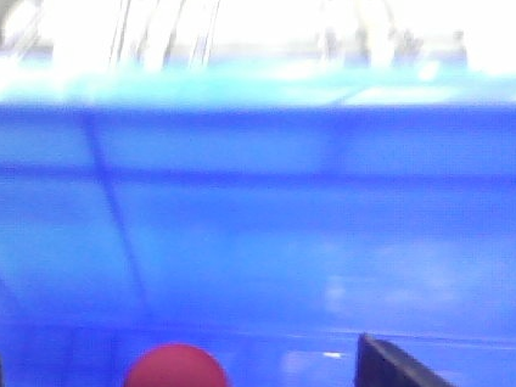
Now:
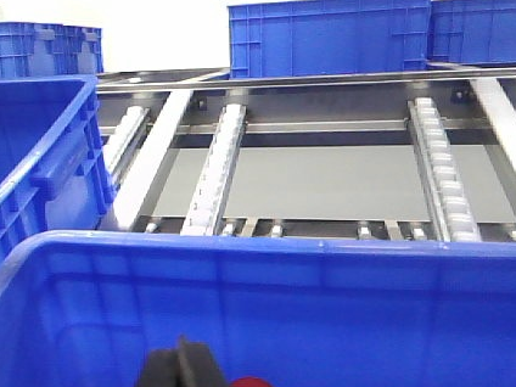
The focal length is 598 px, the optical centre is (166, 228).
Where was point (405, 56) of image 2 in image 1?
out of view
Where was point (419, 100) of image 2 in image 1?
out of view
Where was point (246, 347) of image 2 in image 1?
[166, 265]
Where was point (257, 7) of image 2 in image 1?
out of view
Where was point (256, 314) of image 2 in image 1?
[180, 219]
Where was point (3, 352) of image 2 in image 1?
out of view
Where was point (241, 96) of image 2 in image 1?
out of view
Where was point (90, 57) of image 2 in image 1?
out of view
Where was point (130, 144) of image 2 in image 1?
out of view
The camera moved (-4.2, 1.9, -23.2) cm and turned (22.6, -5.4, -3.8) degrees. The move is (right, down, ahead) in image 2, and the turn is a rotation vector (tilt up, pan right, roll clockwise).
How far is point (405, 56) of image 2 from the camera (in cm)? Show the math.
Same point in image 1: out of view, so can't triangulate
Depth ~ 132.5 cm
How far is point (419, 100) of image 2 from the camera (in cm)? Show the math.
Same point in image 1: out of view, so can't triangulate
Depth ~ 98.2 cm
